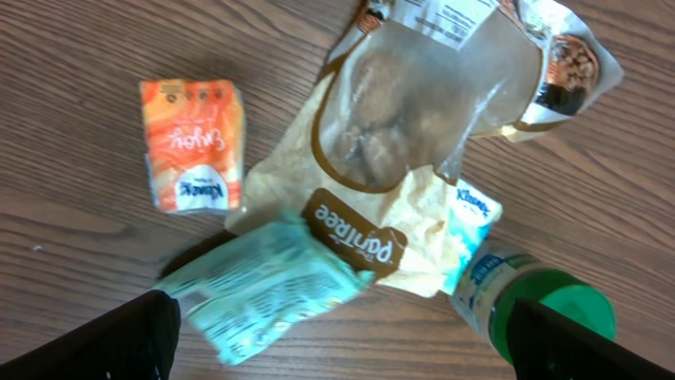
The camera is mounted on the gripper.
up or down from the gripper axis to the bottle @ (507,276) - Down.
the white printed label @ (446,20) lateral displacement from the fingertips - Right: 56 mm.
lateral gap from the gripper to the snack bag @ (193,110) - Left: 80 mm.
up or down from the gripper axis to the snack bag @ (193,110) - Up.
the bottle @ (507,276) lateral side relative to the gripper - Right.
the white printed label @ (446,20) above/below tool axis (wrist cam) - Up: 74 mm.
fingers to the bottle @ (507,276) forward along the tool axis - 99 mm.
